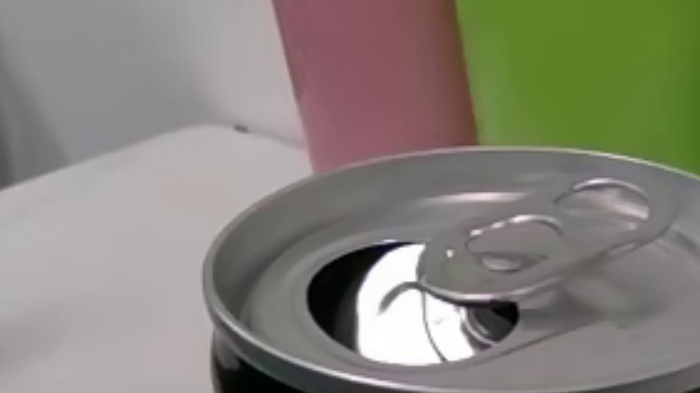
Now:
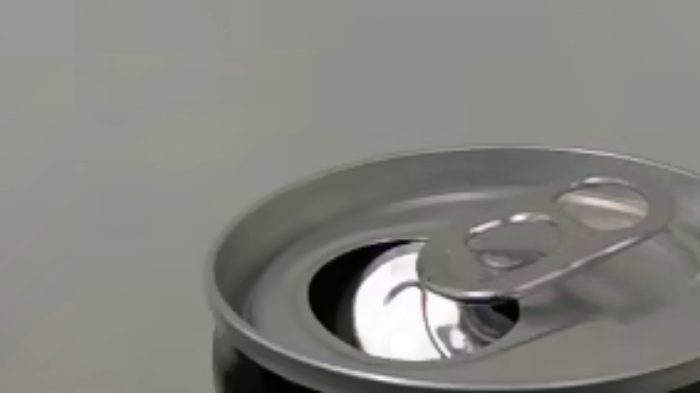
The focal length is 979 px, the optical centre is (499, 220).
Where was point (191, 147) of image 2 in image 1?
out of view
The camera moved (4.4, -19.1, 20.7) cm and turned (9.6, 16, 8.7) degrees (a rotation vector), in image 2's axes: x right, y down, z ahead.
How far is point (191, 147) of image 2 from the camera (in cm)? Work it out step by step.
Match in image 1: out of view, so can't triangulate
Estimated depth: about 27.9 cm
